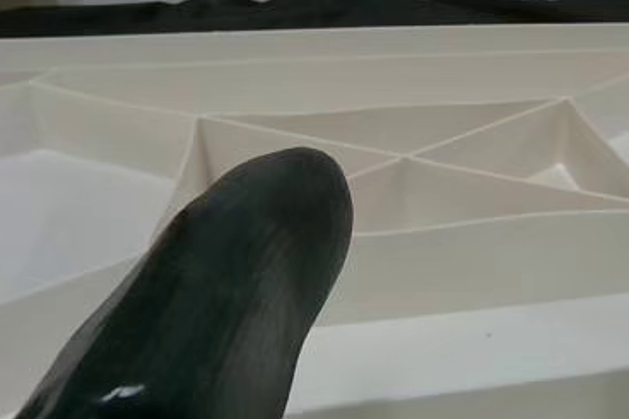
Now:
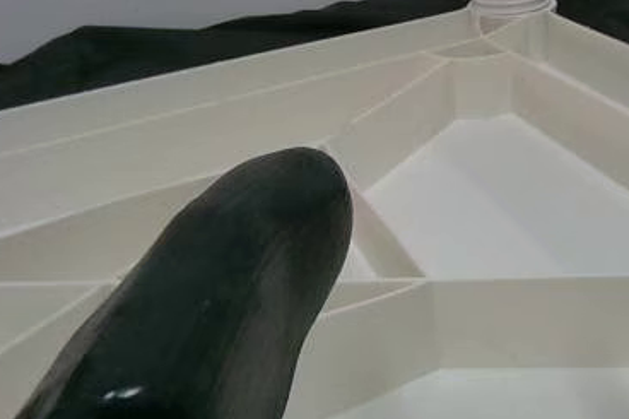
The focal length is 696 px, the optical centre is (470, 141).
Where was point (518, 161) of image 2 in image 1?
out of view
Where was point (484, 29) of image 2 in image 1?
out of view
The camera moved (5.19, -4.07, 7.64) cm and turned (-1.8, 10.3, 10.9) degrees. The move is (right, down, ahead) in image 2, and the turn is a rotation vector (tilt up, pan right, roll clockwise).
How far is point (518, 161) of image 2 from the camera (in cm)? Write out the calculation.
In image 1: out of view, so can't triangulate
Depth by eye ≈ 31.7 cm
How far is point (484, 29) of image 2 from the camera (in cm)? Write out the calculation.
In image 1: out of view, so can't triangulate
Depth by eye ≈ 40.6 cm
